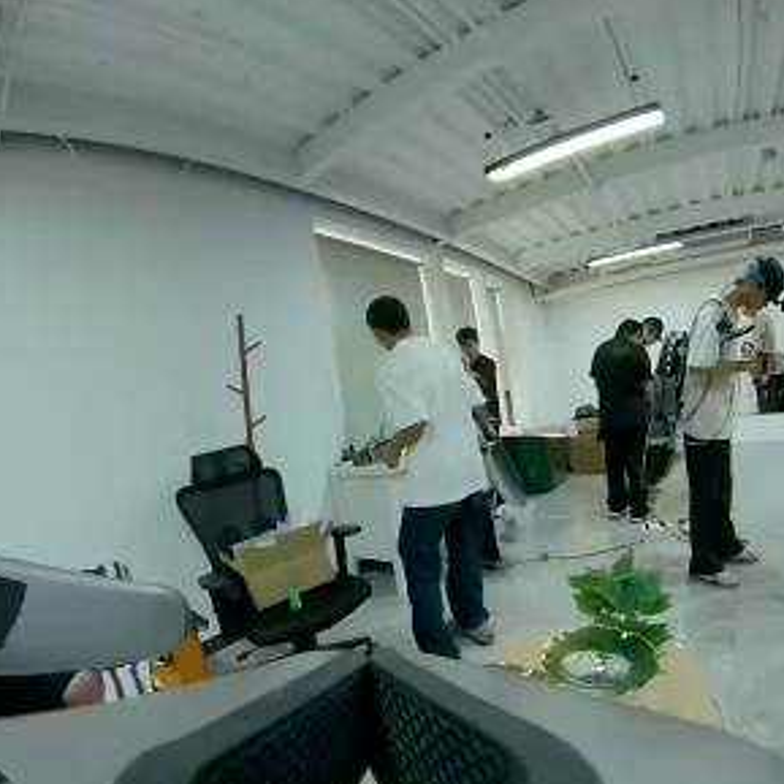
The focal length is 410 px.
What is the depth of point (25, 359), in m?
1.46
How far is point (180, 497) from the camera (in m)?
1.75
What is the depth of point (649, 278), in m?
4.23
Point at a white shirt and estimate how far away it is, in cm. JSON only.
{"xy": [419, 381], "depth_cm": 147.2}
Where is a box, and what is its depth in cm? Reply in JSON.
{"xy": [286, 560], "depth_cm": 155.3}
